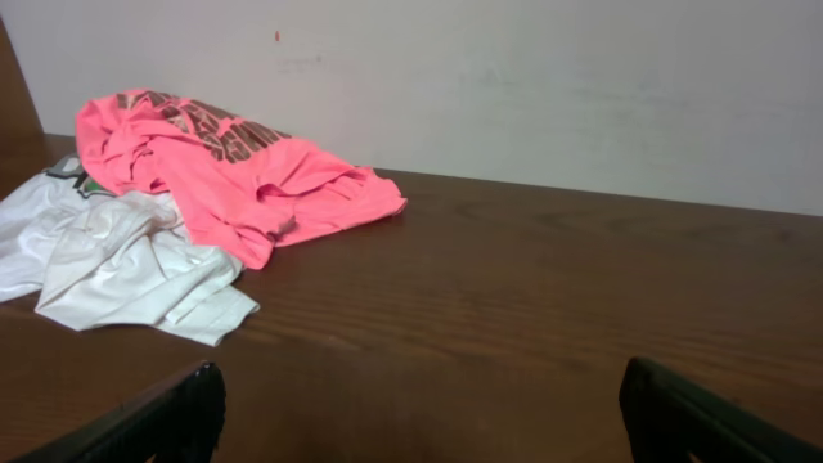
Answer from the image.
Tell me the sideways distance I'd have to cover to line up with the garment at 266,193.
Left 16.6 centimetres
what's the forward distance to the garment at 266,193 from the fingertips along the gripper's axis
36.8 centimetres
